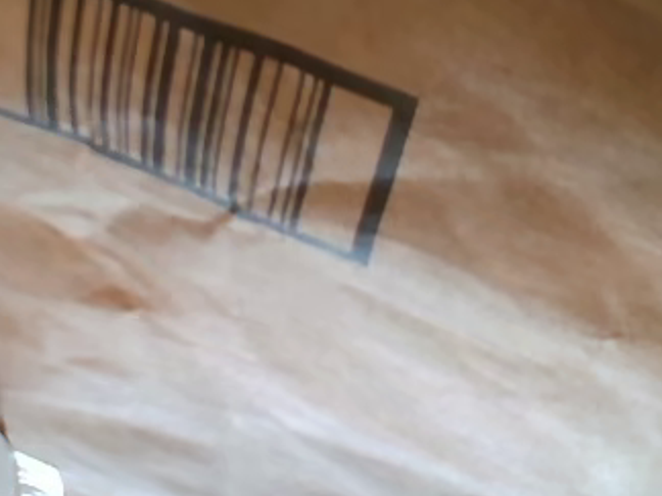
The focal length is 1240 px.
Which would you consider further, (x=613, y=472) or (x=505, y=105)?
(x=613, y=472)

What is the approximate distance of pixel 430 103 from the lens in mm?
178

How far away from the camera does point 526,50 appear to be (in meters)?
0.170

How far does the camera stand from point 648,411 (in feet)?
0.686

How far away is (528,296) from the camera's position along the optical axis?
0.650 feet

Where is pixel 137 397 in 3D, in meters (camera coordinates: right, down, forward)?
(-0.048, 0.037, 0.310)

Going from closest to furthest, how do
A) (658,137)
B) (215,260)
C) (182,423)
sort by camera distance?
(658,137) < (215,260) < (182,423)

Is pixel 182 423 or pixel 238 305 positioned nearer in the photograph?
pixel 238 305

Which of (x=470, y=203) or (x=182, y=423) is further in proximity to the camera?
(x=182, y=423)

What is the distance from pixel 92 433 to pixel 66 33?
168 millimetres

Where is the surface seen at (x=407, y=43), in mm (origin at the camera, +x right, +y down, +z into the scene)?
(11, -29, 174)

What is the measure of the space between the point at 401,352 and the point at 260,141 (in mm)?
56

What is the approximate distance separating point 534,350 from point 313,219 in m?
0.042

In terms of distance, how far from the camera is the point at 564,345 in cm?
20.4

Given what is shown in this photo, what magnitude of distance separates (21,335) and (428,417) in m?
0.112

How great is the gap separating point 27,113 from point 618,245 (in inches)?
3.98

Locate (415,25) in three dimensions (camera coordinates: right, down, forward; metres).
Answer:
(0.012, -0.031, 0.172)

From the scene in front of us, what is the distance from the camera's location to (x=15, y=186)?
0.788 ft

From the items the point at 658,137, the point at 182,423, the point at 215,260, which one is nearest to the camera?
the point at 658,137

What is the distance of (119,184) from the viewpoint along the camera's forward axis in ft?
0.728

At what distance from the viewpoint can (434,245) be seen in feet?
0.647

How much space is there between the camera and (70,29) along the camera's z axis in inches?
7.64

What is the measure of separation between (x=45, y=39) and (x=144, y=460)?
0.558 ft
